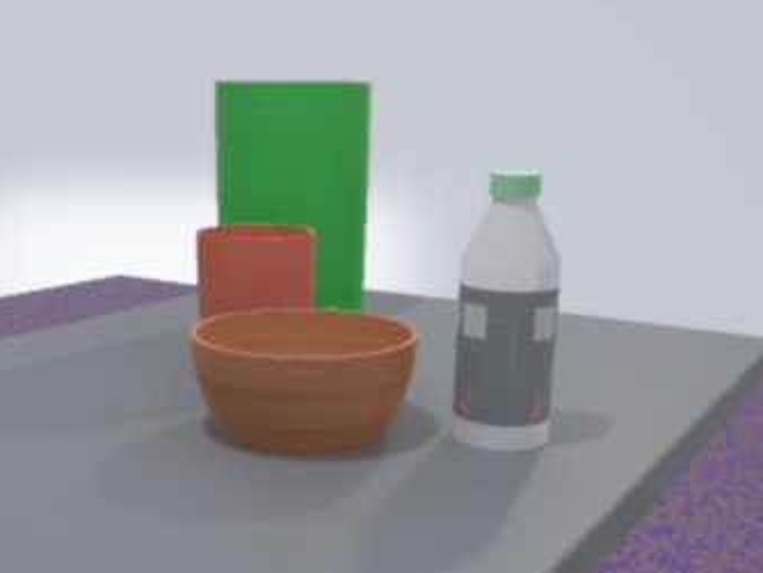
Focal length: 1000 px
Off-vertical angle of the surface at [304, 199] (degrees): 0°
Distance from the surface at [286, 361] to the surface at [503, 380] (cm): 13.3 centimetres
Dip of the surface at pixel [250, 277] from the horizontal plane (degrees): 89°
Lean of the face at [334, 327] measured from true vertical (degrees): 5°
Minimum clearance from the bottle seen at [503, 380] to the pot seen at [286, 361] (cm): 2.4 centimetres
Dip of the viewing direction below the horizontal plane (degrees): 10°
